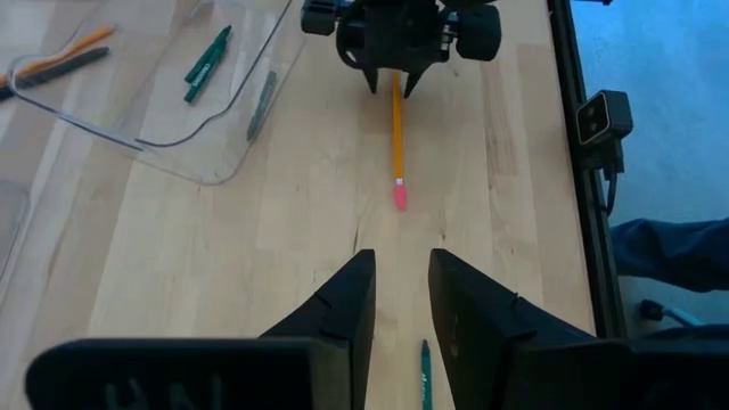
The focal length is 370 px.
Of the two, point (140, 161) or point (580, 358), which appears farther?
point (140, 161)

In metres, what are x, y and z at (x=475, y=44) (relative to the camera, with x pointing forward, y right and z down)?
(0.333, 0.098, -0.149)

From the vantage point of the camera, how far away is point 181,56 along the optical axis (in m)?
0.43

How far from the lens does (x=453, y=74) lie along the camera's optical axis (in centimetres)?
43.8

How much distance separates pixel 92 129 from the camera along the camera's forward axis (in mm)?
399

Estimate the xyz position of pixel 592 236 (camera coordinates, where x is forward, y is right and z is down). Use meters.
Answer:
(0.375, 0.230, 0.027)

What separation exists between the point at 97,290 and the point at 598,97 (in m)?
0.53

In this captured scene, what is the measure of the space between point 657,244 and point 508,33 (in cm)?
72.8

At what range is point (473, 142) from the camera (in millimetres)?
409

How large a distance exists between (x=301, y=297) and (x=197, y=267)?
105 millimetres

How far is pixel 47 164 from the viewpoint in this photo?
1.260 ft

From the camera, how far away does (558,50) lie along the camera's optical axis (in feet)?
1.51

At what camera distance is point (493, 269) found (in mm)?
364

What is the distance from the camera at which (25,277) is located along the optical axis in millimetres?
346

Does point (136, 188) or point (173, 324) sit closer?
point (173, 324)

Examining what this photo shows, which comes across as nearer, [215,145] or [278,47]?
[215,145]

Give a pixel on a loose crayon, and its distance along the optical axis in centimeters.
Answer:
(425, 376), 32.8 centimeters

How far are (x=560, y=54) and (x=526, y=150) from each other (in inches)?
5.90
